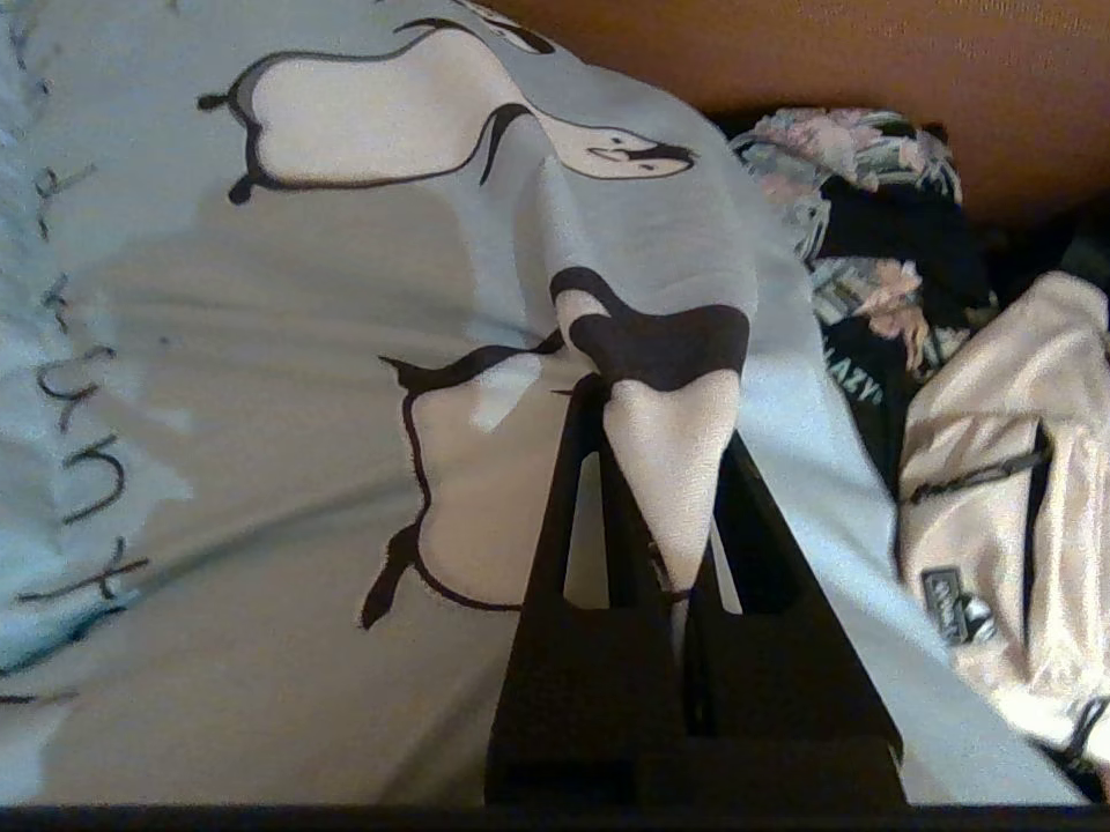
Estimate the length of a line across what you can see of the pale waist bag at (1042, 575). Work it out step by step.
Physical size ≈ 30.0 cm
Edge pixels: (994, 321), (1078, 761)
Size in the image = √((1078 - 994)² + (761 - 321)²) = 448 px
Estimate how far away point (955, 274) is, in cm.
47.6
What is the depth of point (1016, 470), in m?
0.42
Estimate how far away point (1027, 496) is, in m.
0.42
